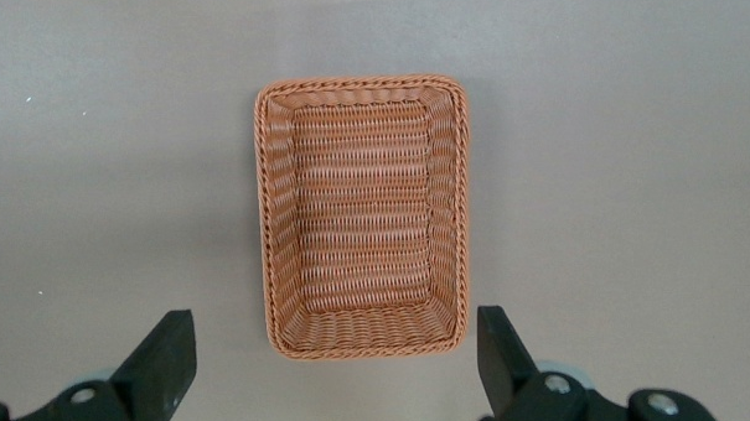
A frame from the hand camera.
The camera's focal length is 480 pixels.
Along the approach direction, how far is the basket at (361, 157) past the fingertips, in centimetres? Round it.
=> 44 cm
